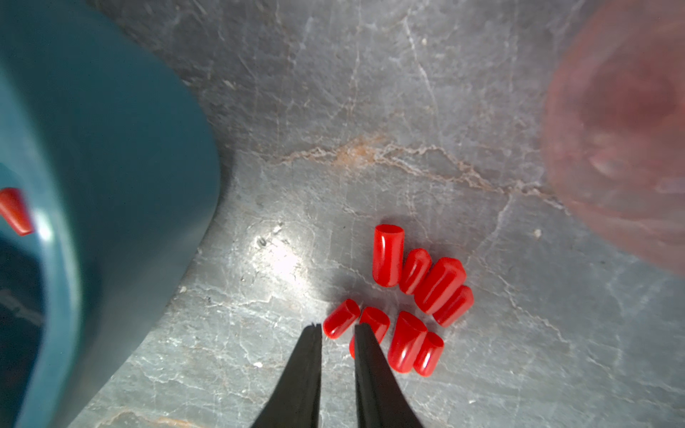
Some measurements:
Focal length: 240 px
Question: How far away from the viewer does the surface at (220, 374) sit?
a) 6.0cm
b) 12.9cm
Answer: b) 12.9cm

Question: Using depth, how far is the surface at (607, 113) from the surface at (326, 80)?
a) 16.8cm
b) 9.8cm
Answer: b) 9.8cm

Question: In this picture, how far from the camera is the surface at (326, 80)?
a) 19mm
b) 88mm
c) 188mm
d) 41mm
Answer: b) 88mm

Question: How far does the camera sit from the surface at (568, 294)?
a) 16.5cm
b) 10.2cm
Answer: b) 10.2cm

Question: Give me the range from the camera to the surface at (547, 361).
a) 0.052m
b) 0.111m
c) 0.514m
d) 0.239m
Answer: b) 0.111m

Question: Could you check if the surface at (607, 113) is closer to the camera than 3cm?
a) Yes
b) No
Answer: b) No

